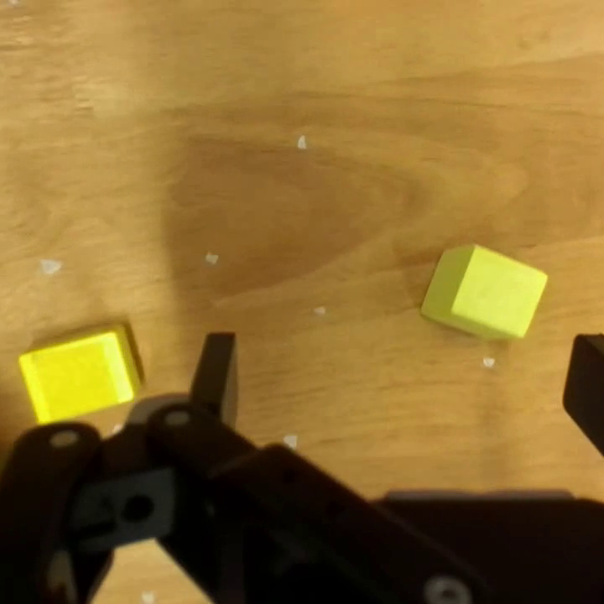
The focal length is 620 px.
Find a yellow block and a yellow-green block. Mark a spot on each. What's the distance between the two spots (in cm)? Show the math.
Yellow block: at (80, 372), depth ≈ 23.0 cm
Yellow-green block: at (483, 296), depth ≈ 23.7 cm
Gap in the image plane ≈ 15.5 cm
Depth gap = 23.7 − 23.0 = 0.7 cm
Total distance = √(gap in the image plane² + depth gap²) = √(15.5² + 0.7²) = 15.5 cm
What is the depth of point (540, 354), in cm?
27.8
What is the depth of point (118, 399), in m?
0.233
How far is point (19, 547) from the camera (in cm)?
8.2
